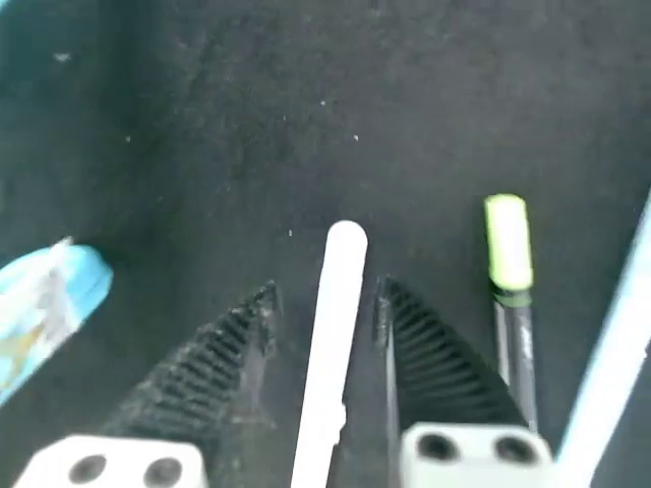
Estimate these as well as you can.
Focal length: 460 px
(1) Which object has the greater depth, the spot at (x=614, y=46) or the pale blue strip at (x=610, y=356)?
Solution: The pale blue strip at (x=610, y=356)
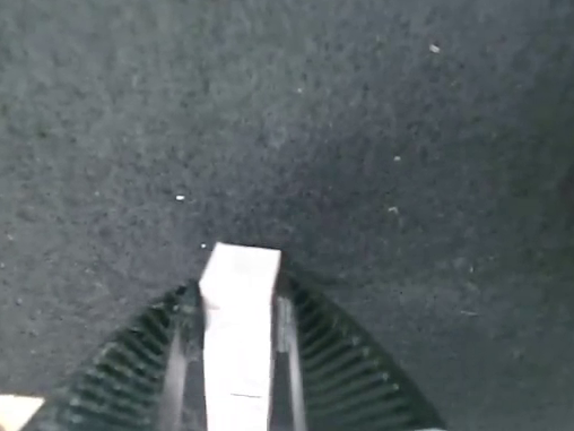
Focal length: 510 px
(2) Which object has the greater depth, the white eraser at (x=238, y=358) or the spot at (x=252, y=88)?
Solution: The white eraser at (x=238, y=358)
